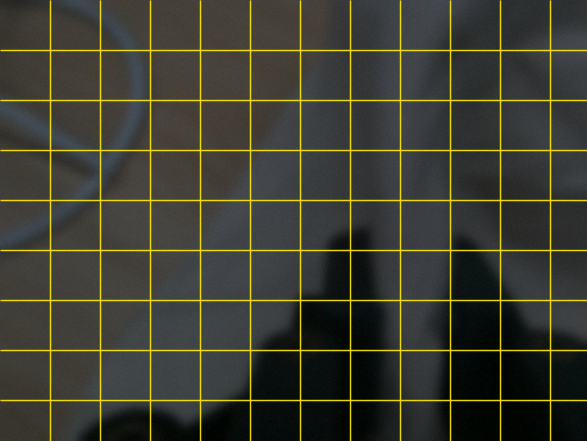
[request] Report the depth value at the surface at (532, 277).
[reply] 15.0 centimetres
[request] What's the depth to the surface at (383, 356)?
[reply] 8.1 centimetres
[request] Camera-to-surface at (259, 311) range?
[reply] 16.3 centimetres
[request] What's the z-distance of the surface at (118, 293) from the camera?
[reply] 17.4 centimetres
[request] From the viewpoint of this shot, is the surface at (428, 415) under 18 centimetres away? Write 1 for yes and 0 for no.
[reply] 1
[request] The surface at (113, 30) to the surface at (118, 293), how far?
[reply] 12.2 centimetres
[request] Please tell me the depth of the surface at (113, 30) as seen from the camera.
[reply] 22.8 centimetres
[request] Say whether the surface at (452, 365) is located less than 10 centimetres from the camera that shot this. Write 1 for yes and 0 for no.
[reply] 1
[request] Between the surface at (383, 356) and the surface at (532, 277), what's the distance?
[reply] 9.3 centimetres
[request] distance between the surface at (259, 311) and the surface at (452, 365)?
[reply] 9.5 centimetres
